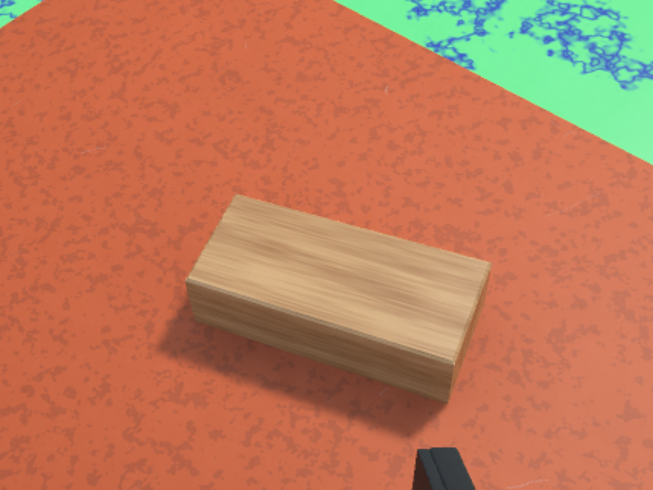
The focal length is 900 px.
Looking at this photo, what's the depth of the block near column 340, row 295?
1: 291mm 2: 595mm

1

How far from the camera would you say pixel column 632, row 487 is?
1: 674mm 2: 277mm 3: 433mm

2

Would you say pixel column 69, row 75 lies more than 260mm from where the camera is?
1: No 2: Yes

2

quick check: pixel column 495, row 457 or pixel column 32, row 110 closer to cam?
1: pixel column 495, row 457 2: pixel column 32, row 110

1

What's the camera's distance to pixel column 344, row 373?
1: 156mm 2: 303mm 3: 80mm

2

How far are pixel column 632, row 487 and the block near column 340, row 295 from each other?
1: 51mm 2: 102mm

2

